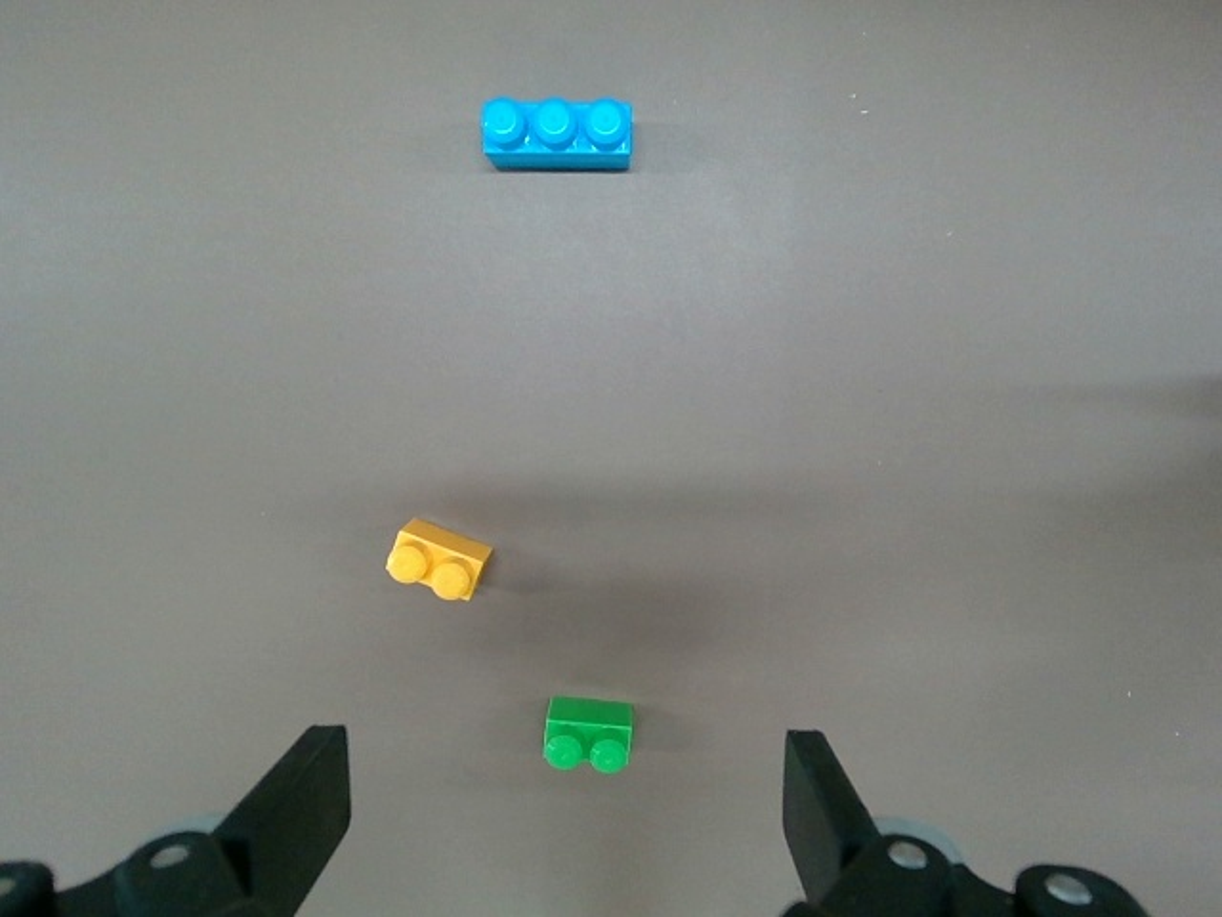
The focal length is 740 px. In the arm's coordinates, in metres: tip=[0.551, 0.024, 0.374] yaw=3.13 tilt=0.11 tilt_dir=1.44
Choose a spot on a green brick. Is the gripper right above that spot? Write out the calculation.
Green brick: pixel (587, 730)
Spot straight below the gripper: (609, 452)
Offset right in the picture ≈ -0.019 m
Offset up in the picture ≈ -0.195 m
Picture right, in the arm's axes = (cos(yaw), sin(yaw)) = (cos(3.13), sin(3.13)) = (-1.000, 0.012)
Picture up, in the arm's axes = (-sin(yaw), cos(yaw)) = (-0.012, -1.000)
Move = offset right × picture right + offset up × picture up = -0.019 × (-1.000, 0.012) + (-0.195) × (-0.012, -1.000) = (0.021, 0.195) m
New position = tip + move = (0.551, 0.024) + (0.021, 0.195) = (0.572, 0.219) m
Distance to move = √(0.021² + 0.195²) = 0.196 m
Lined up (within 0.02 m)? 0.196 ≥ 0.02, so no
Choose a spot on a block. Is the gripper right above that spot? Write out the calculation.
Block: pixel (554, 132)
Spot straight below the gripper: (609, 452)
Offset right in the picture ≈ -0.029 m
Offset up in the picture ≈ 0.209 m
Picture right, in the arm's axes = (cos(yaw), sin(yaw)) = (cos(3.13), sin(3.13)) = (-1.000, 0.012)
Picture up, in the arm's axes = (-sin(yaw), cos(yaw)) = (-0.012, -1.000)
Move = offset right × picture right + offset up × picture up = -0.029 × (-1.000, 0.012) + 0.209 × (-0.012, -1.000) = (0.026, -0.209) m
New position = tip + move = (0.551, 0.024) + (0.026, -0.209) = (0.577, -0.185) m
Distance to move = √(0.026² + (-0.209)²) = 0.211 m
Lined up (within 0.02 m)? 0.211 ≥ 0.02, so no
